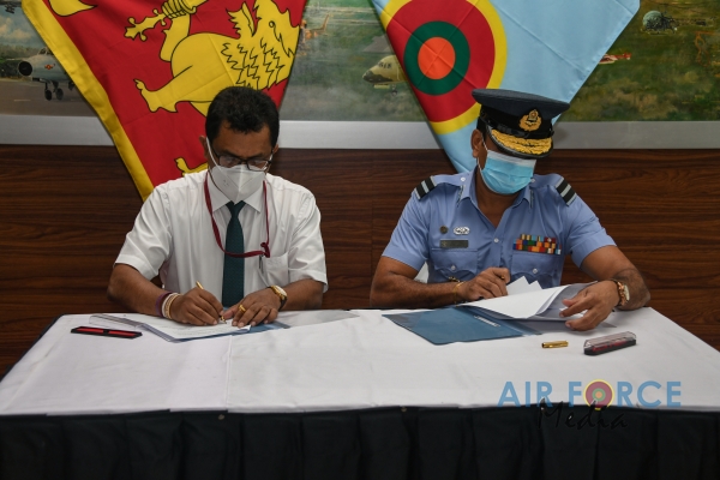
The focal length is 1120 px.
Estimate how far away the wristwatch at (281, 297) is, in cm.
270.0
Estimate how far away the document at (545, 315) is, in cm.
270.0
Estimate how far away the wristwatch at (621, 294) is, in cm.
271.0
